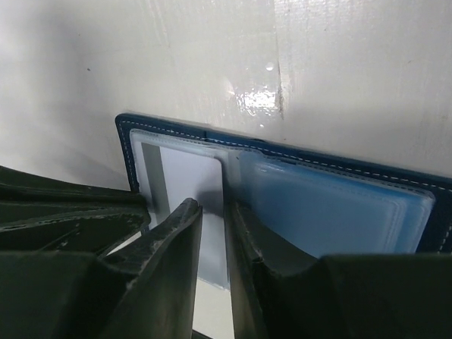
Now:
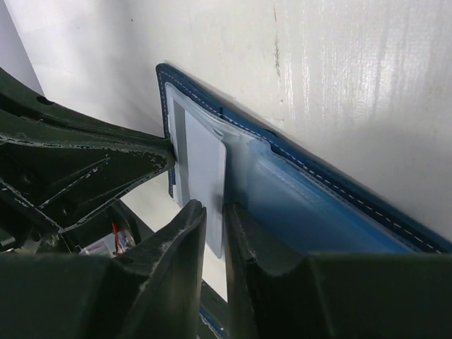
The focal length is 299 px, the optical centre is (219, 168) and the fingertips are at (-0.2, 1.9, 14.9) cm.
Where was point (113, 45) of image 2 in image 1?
[55, 96]
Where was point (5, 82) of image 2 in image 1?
out of view
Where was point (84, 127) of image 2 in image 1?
[46, 192]
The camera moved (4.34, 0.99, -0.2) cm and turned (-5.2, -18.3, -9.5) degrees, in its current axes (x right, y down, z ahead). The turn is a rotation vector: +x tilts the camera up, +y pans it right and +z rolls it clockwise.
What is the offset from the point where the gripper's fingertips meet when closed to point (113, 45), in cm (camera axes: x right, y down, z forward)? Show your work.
In image 1: (55, 96)
Lens distortion: small
With the camera's turn undone = (55, 96) rotated by (5.2, 18.3, 9.5) degrees = (175, 59)
Parallax in x = 175 - 113 = 62 px
Pixels from centre = 175 - 219 = -44 px
Depth = (focal length × move right - pixels from centre × move ahead) / parallax = (299 × 4.34 - (-44) × (-0.2)) / 62 = (1297.66 - 8.8) / 62 = 1288.86 / 62 = 20.8 cm
Right of the camera = (x - centre x) × depth / focal length = (113 - 219) × 20.8 / 299 = -7.4 cm
Down from the camera = (y - centre y) × depth / focal length = (45 - 168) × 20.8 / 299 = -8.6 cm
From the fingertips = (right, down, depth) - fingertips = (-7.4, -8.6, 20.8) - (-0.2, 1.9, 14.9) = (-7.2, -10.5, 5.9) cm
Is that point where the fingertips would close? no
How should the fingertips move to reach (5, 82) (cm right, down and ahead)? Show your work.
In image 1: out of view, so can't triangulate
Depth ≈ 16.2 cm
Right of the camera ≈ -11.8 cm
Down from the camera ≈ -4.7 cm
From the fingertips = (right, down, depth) - fingertips = (-11.8, -4.7, 16.2) - (-0.2, 1.9, 14.9) = (-11.6, -6.6, 1.3) cm
Is that point where the fingertips would close? no
